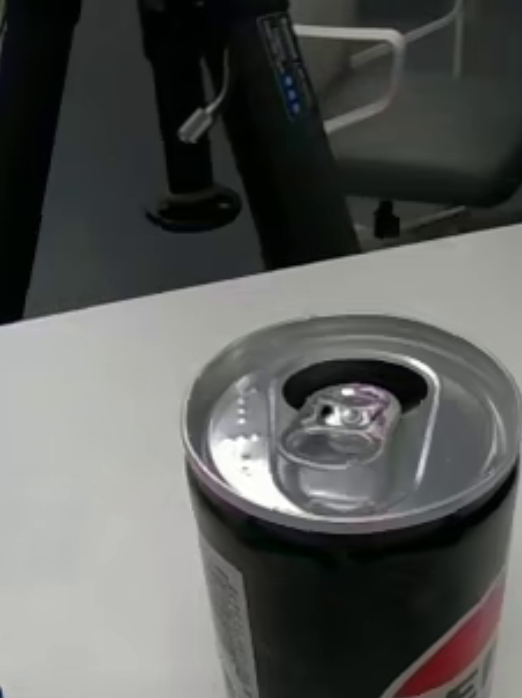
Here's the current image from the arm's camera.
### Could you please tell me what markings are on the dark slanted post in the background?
It has a label with small blue marks on it.

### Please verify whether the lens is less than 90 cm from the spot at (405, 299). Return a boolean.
True

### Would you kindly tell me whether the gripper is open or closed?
I can't tell; no gripper is clearly visible.

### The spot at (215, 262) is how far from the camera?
About 223.3 cm

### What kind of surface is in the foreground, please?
A plain white tabletop

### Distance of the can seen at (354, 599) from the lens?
About 12.5 cm

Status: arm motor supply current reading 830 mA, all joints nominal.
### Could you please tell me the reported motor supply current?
The reported motor supply current is 830 mA.

